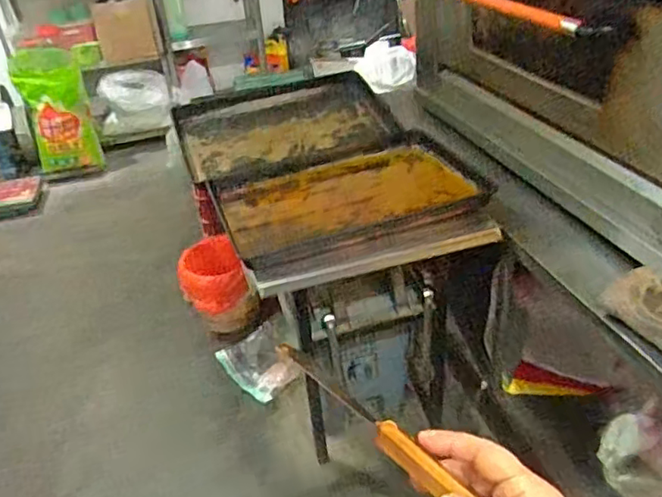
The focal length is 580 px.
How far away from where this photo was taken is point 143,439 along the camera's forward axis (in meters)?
1.853

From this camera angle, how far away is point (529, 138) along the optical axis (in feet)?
4.665

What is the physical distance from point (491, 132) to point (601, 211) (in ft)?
1.418

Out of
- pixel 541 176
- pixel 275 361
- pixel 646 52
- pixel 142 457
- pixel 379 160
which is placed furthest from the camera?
pixel 275 361

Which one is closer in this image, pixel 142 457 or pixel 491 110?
pixel 491 110

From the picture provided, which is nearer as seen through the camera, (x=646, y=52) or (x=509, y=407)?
(x=646, y=52)

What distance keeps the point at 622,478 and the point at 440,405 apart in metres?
0.534

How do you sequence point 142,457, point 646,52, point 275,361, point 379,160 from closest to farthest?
1. point 646,52
2. point 379,160
3. point 142,457
4. point 275,361

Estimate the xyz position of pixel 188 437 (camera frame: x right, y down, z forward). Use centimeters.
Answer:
(-44.7, 59.5, 183.4)

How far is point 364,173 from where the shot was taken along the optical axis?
4.885 ft

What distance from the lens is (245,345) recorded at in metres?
2.072

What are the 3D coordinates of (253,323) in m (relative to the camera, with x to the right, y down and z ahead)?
(-0.279, 0.268, 2.093)

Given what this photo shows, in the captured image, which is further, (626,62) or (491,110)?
(491,110)

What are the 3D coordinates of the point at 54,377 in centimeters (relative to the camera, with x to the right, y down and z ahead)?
(-106.8, 49.8, 224.8)

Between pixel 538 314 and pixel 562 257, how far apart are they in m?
0.249

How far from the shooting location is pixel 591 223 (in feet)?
4.177

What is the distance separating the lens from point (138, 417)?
1921 millimetres

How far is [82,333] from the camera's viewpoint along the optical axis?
2603 mm

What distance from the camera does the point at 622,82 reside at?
1094mm

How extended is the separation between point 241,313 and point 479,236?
1.099 m

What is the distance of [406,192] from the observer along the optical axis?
1.411 metres

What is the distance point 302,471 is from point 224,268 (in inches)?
31.49

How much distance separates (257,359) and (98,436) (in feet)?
1.845
